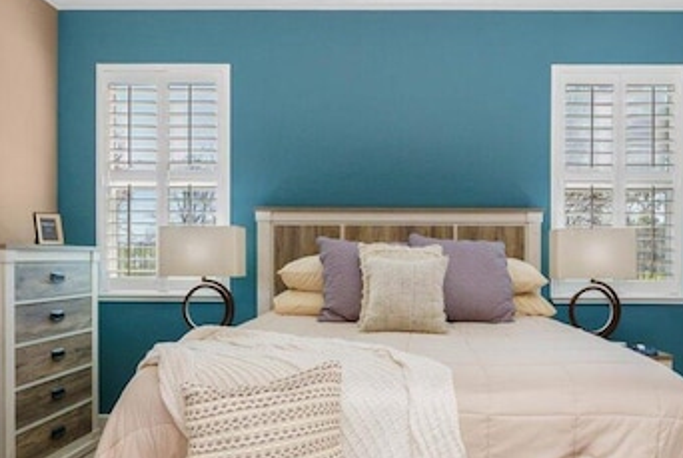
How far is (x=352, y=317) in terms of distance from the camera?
3.64 metres

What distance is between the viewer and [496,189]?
15.5 feet

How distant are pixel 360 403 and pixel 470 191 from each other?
2915mm

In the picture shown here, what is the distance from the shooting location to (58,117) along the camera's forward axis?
477 cm

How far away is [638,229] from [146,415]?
3641mm

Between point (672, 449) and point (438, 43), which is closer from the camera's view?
point (672, 449)

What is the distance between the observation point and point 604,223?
15.6 ft

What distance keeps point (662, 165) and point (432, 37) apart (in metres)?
1.63

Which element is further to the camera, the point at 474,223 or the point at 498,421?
the point at 474,223

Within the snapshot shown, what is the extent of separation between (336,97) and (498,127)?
102cm

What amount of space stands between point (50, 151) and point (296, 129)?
154 cm

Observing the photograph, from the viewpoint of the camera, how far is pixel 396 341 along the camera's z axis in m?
2.96

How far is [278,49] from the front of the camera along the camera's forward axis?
4774 mm

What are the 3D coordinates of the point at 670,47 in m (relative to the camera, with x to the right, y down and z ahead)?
(2.02, -1.11, 4.81)

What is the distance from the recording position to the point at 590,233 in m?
4.17

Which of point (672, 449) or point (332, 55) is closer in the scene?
point (672, 449)

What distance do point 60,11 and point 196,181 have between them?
4.51 ft

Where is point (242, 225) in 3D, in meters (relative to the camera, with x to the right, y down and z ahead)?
(-0.63, -0.02, 4.72)

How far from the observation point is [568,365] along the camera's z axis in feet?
7.56

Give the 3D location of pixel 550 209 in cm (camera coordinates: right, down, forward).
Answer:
(129, -12, 472)

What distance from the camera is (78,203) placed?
4.75 m
